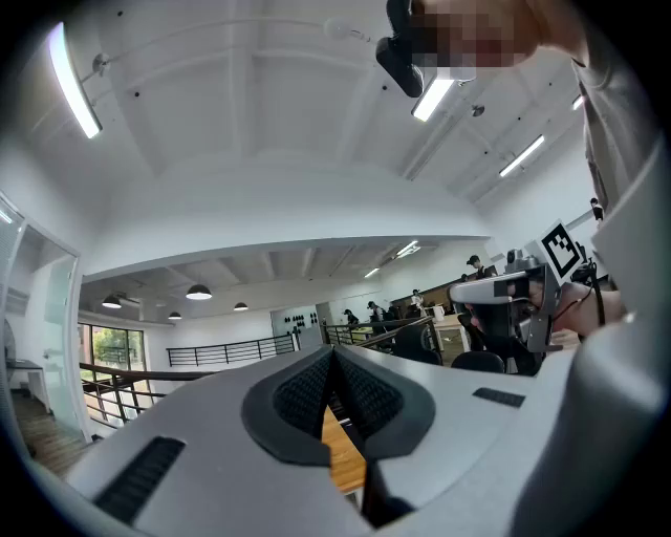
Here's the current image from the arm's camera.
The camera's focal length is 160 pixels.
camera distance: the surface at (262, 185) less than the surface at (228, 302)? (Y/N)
Y.

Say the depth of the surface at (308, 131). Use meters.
~1.81m.

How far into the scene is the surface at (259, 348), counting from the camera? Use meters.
~5.70m.

